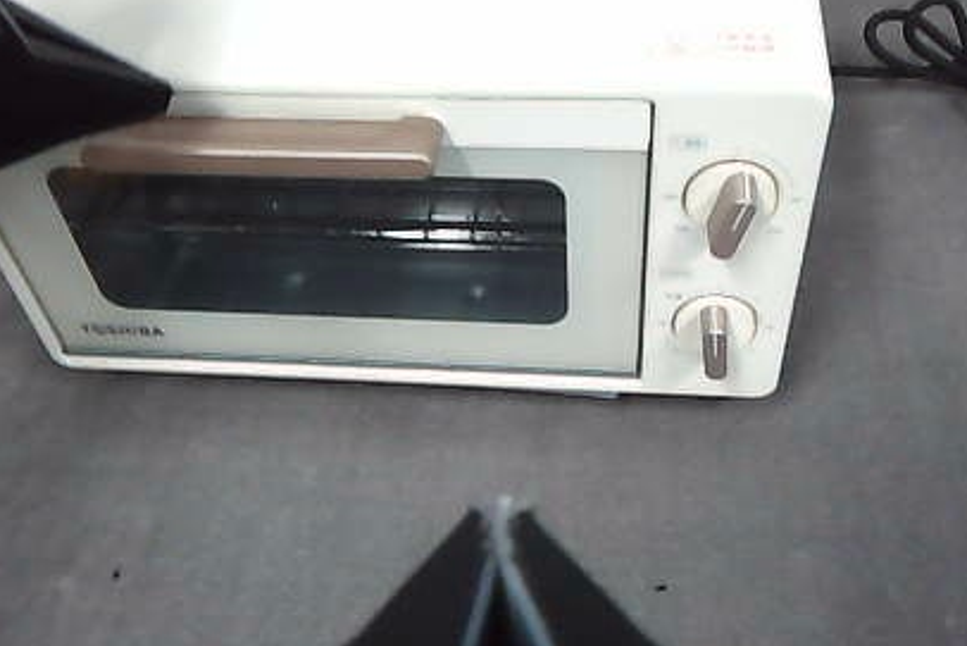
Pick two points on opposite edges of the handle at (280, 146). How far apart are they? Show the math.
Physical span ≈ 13.6 cm
Endpoints: (84, 146), (441, 146)
Apparent span = 441 - 84 = 357 px
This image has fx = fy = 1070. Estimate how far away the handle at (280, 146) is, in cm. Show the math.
Distance from the camera = focal length · physical span / apparent span = 1070 · 13.6 / 357 = 40.8 cm
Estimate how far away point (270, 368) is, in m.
0.54
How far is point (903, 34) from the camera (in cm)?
69.5
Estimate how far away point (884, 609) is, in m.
0.47
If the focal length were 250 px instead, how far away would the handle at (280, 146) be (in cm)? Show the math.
Distance from the camera = focal length · physical span / apparent span = 250 · 13.6 / 357 = 9.5 cm
